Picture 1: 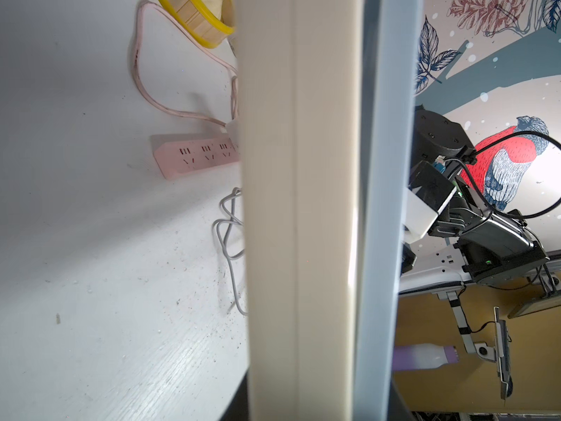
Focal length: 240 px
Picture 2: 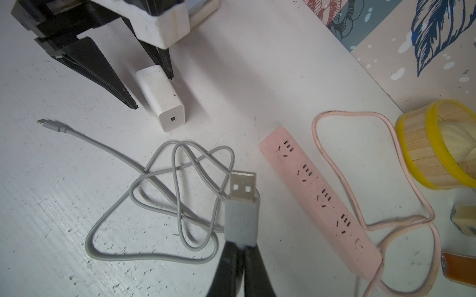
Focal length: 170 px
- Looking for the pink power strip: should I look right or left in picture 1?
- Left
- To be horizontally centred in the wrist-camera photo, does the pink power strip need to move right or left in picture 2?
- Left
